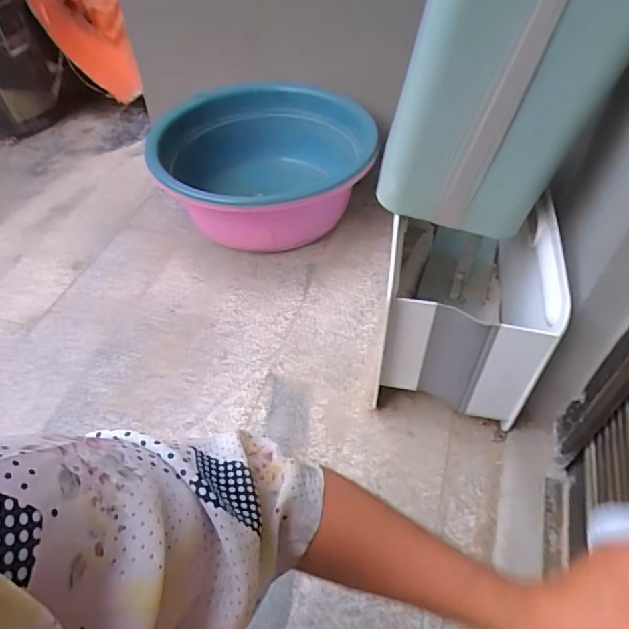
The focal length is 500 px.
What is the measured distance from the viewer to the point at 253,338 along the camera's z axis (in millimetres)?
892

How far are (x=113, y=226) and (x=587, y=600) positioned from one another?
3.504 feet

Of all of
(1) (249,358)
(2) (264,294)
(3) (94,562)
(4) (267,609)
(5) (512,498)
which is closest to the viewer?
(3) (94,562)

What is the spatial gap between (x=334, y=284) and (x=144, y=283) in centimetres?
37.4

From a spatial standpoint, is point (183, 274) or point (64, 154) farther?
point (64, 154)

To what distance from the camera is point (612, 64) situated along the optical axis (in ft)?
1.60

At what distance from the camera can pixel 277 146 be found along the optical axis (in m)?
1.18

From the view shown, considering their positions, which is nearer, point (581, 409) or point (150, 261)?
point (581, 409)

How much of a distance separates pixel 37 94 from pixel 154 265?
2.568 ft

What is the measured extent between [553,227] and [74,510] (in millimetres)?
627

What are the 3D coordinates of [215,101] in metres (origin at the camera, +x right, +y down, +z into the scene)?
(-0.219, -0.473, 1.101)

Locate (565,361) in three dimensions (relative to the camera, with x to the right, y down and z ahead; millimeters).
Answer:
(327, 61, 647)

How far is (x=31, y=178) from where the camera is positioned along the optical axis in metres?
1.36

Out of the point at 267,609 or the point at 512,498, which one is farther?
the point at 512,498

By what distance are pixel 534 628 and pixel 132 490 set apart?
266mm

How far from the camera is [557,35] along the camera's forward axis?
0.47 m

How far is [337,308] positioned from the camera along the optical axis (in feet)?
3.08

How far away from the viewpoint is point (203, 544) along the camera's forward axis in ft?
0.88

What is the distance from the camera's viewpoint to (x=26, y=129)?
1560 mm

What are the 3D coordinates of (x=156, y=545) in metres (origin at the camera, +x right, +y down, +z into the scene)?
(-0.073, 0.106, 0.228)

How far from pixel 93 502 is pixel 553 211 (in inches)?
24.62

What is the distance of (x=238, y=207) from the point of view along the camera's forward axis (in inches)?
33.53

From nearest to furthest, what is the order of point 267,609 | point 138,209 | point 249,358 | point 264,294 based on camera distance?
point 267,609, point 249,358, point 264,294, point 138,209
